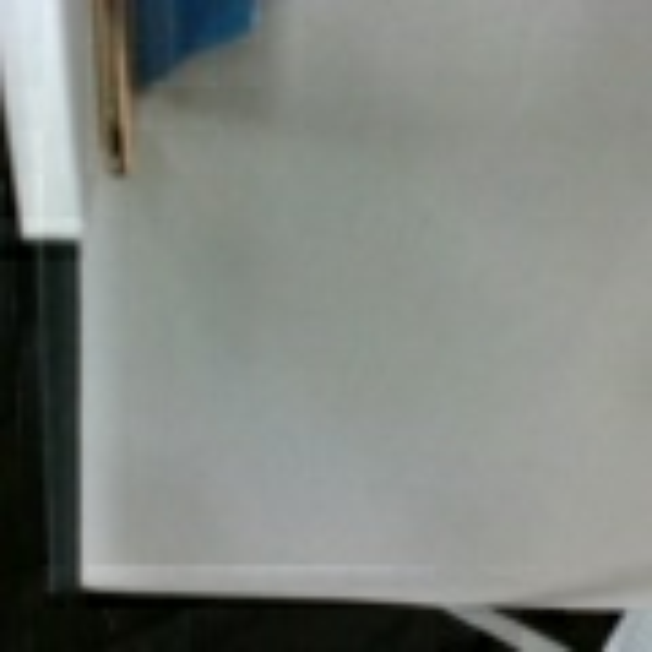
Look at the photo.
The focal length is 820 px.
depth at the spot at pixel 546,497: 0.156 metres
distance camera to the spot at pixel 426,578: 0.162 metres
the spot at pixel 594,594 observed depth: 0.169 metres
